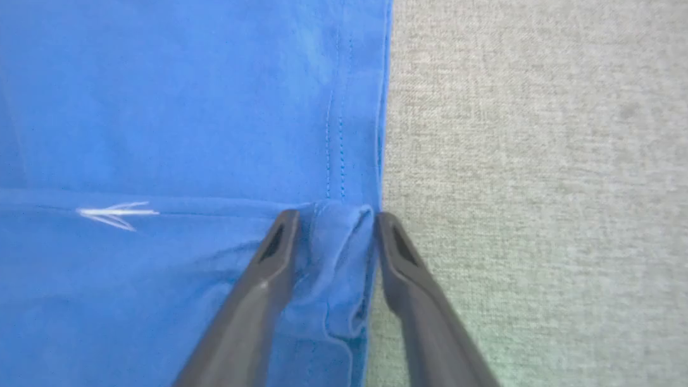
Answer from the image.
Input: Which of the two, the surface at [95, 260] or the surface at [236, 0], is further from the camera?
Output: The surface at [236, 0]
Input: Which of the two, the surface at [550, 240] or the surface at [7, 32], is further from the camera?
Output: The surface at [7, 32]
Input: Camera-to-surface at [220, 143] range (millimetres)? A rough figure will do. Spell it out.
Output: One hundred twelve millimetres
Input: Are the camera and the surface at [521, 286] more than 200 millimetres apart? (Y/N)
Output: N
